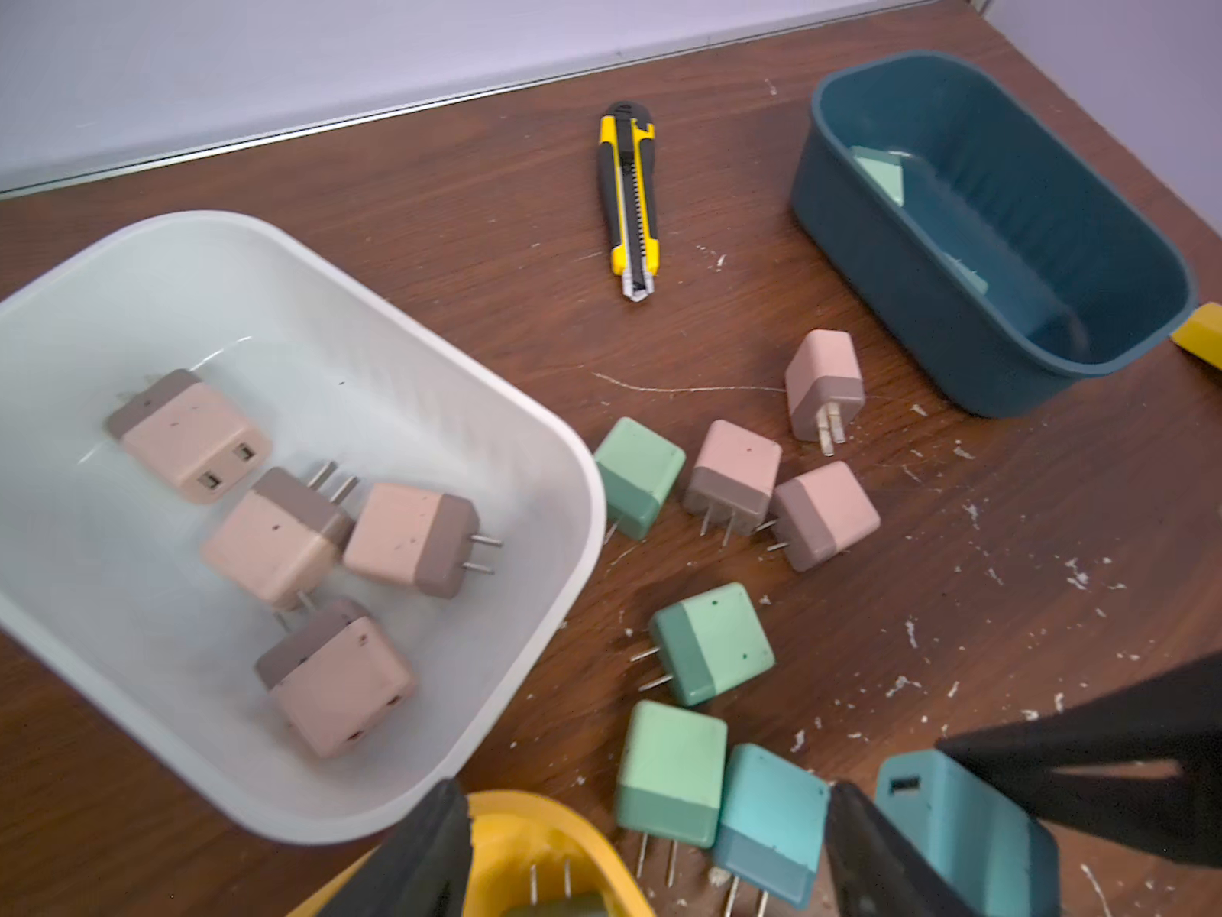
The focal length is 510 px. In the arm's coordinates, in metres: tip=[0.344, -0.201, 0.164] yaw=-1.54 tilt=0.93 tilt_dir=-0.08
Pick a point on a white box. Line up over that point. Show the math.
White box: at (531, 445)
Where the gripper would land: (588, 777)
Offset right in the picture ≈ -0.034 m
Offset up in the picture ≈ 0.125 m
Picture right, in the arm's axes = (cos(yaw), sin(yaw)) = (cos(-1.54), sin(-1.54)) = (0.031, -1.000)
Picture up, in the arm's axes = (-sin(yaw), cos(yaw)) = (1.000, 0.031)
Move = offset right × picture right + offset up × picture up = -0.034 × (0.031, -1.000) + 0.125 × (1.000, 0.031) = (0.124, 0.038) m
Goal = tip + move = (0.344, -0.201) + (0.124, 0.038) = (0.468, -0.163) m
Length of the move = √(0.124² + 0.038²) = 0.130 m
Lined up before moving (within 0.02 m)? 0.130 ≥ 0.02, so no
